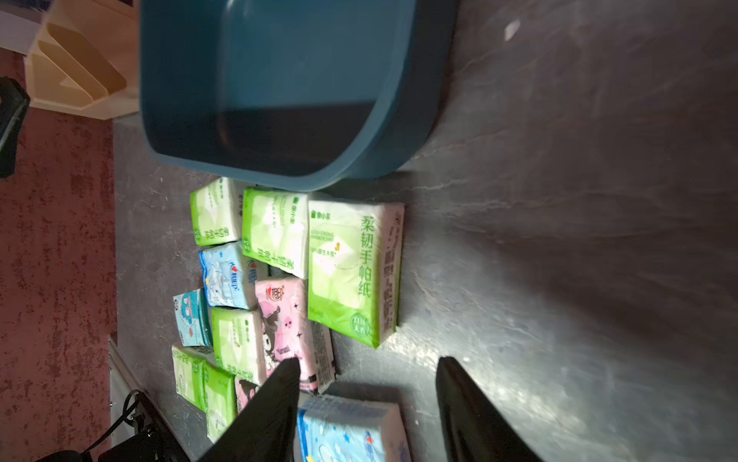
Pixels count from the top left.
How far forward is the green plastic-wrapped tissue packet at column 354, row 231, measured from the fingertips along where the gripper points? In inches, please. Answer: 2.5in
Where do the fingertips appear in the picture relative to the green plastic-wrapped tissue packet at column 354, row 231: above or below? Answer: below
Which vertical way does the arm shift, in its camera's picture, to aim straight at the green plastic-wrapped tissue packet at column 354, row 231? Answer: up
